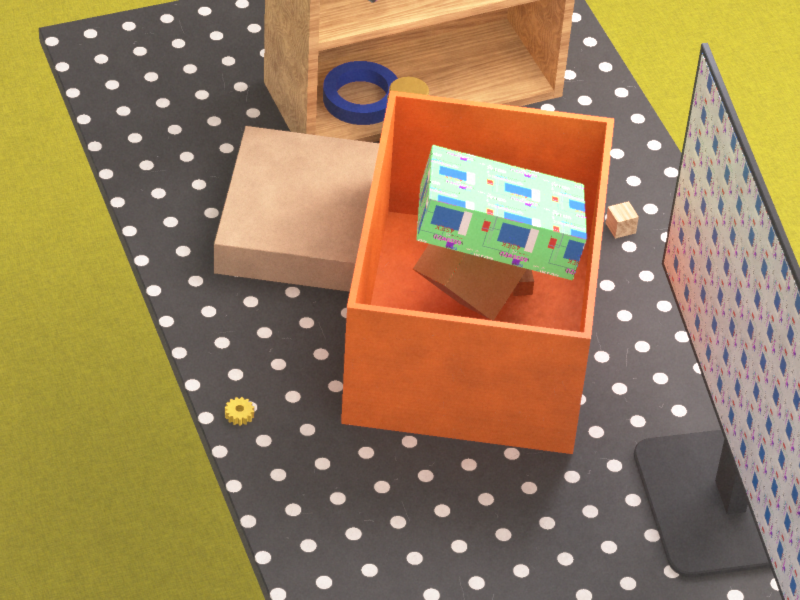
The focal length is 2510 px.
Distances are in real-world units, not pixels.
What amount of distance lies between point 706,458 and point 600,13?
6.495 feet

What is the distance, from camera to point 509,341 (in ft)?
10.09

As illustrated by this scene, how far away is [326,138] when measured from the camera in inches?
138.21

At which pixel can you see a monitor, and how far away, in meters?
(739, 355), 2.989 meters

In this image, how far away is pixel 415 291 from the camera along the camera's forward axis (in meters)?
3.39

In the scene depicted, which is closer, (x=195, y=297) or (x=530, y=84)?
(x=195, y=297)

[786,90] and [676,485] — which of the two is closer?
[676,485]

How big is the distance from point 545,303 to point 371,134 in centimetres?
39.0

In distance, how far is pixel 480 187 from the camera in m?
3.17

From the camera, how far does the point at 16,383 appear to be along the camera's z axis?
428.6cm

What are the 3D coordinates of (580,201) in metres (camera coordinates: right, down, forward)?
(0.231, -0.126, 3.216)

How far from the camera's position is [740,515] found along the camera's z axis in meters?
3.15

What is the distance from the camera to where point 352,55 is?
3.70m

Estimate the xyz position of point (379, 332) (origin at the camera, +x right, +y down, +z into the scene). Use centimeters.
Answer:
(-2.5, 4.0, 309.6)

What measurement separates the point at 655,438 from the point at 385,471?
35.2 centimetres

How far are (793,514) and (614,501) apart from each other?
1.190 feet

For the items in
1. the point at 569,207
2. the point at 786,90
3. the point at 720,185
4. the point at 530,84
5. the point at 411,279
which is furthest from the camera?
the point at 786,90

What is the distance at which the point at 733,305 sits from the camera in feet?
9.82
